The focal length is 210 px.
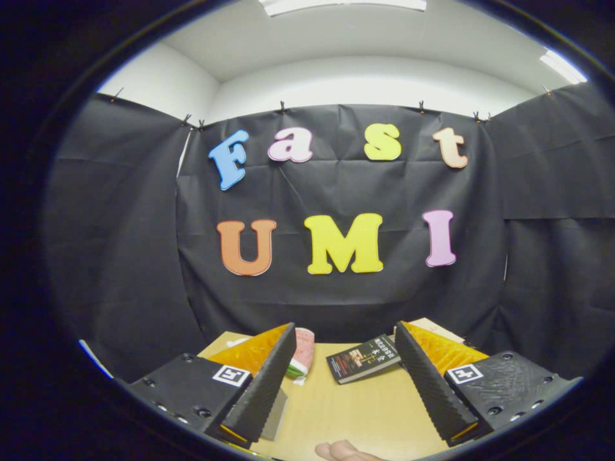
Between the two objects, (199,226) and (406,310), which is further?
(199,226)

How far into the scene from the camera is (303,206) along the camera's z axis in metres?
0.96

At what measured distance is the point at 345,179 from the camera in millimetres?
934

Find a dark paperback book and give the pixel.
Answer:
[362,358]

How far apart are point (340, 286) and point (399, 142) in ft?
2.89

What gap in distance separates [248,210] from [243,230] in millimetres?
120

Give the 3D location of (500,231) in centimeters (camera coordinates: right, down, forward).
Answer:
(102.5, -0.1, 75.3)

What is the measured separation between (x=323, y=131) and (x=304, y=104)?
28.1 cm

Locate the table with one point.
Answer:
(357, 410)

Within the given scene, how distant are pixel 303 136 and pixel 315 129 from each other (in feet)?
0.25

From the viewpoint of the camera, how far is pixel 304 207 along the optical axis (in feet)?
3.16

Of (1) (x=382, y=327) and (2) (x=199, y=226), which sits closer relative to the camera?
(1) (x=382, y=327)

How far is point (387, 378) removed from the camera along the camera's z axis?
497 millimetres

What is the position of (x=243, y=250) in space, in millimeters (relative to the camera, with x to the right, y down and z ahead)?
(-330, 114, 1019)

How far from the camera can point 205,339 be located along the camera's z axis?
1.04 meters

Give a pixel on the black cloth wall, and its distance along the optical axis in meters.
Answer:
[344,301], 0.909 meters

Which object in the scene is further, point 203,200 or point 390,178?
point 203,200

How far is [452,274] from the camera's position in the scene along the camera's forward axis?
81.7cm

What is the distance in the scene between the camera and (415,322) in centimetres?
70.6

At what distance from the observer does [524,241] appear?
23.73 inches
